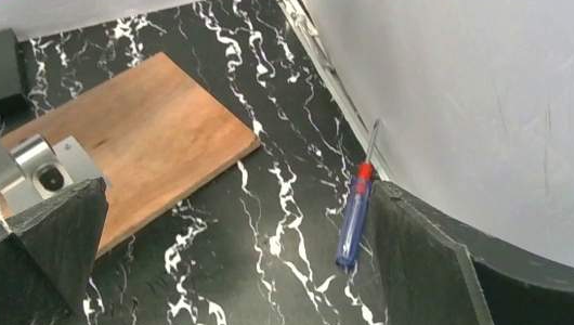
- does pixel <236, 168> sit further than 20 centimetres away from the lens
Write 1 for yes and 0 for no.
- 1
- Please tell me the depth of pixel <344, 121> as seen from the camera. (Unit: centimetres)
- About 59 centimetres.
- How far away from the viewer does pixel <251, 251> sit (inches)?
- Depth: 19 inches.
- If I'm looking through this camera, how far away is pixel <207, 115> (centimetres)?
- About 58 centimetres.
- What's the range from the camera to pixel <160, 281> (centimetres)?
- About 47 centimetres.
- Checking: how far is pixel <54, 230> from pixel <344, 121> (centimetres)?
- It's about 51 centimetres.
